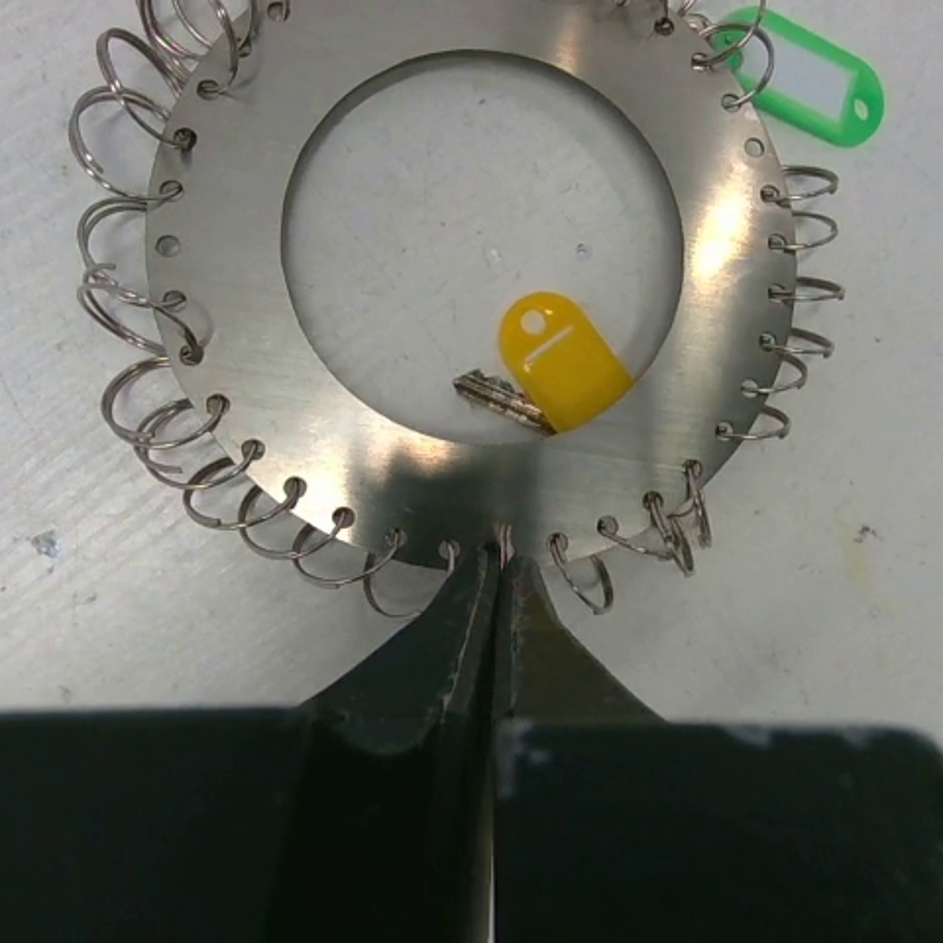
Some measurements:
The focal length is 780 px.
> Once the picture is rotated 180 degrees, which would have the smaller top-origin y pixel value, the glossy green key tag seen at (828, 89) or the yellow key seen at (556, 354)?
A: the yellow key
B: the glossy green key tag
A
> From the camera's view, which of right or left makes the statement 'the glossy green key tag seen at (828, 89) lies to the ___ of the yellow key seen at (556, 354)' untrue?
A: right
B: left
B
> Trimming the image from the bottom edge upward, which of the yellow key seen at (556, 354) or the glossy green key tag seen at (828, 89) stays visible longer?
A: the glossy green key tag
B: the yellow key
A
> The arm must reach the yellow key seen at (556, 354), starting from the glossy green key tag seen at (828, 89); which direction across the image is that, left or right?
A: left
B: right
A
